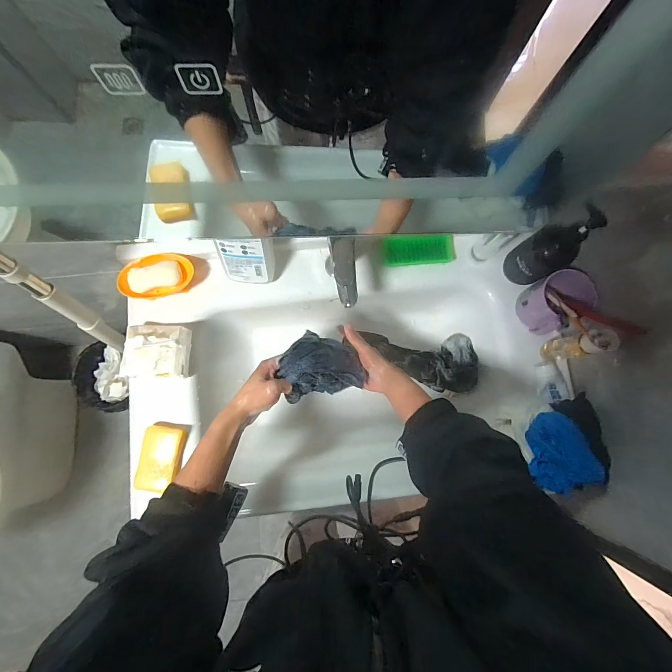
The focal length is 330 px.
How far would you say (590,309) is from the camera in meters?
0.535

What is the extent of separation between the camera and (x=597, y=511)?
0.564 metres

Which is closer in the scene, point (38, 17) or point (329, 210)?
point (329, 210)

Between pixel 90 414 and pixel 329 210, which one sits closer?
pixel 329 210

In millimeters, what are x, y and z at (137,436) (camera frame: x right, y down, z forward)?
(-348, 175, 571)

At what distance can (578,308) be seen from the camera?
1.809ft

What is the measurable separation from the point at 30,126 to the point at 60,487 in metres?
1.442

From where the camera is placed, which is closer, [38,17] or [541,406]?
[541,406]

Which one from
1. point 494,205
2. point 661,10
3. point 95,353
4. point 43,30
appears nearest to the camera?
point 661,10

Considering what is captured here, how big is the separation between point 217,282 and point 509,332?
575 millimetres

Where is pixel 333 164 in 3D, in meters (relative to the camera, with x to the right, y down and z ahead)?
(-0.005, -0.352, 0.670)

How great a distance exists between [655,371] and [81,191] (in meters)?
1.988

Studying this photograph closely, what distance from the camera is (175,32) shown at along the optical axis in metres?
0.425

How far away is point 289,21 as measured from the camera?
0.500 meters

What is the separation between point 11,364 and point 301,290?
1.082m

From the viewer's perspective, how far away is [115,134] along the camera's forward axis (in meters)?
1.446

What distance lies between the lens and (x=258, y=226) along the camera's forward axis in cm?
52.2

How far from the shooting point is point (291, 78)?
1.845ft

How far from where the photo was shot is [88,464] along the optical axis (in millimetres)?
1382

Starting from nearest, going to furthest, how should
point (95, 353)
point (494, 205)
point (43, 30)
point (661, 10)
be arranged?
point (661, 10) < point (494, 205) < point (95, 353) < point (43, 30)

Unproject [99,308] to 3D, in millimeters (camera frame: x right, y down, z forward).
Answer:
(-815, -96, 1124)

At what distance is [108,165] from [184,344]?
1.424 metres

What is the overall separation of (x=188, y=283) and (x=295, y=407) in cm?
33.3
